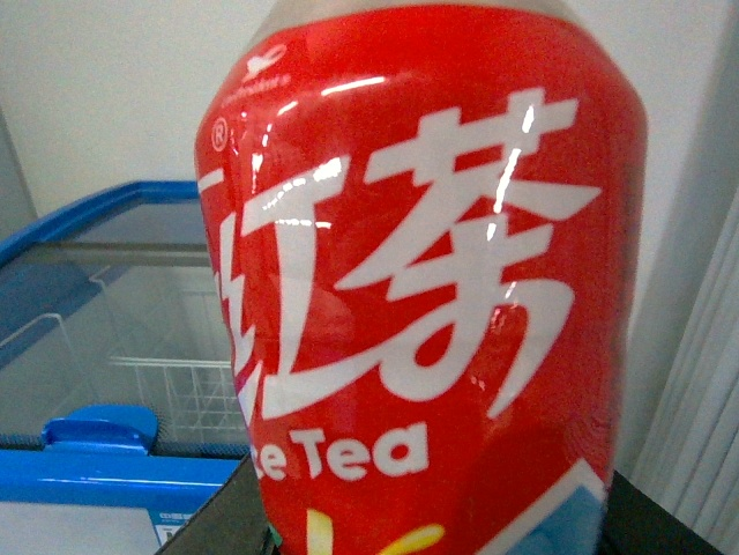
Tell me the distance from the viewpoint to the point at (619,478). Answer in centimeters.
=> Approximately 7.1 cm.
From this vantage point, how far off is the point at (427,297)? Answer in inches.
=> Approximately 2.4 in.
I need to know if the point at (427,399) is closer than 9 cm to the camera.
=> Yep.
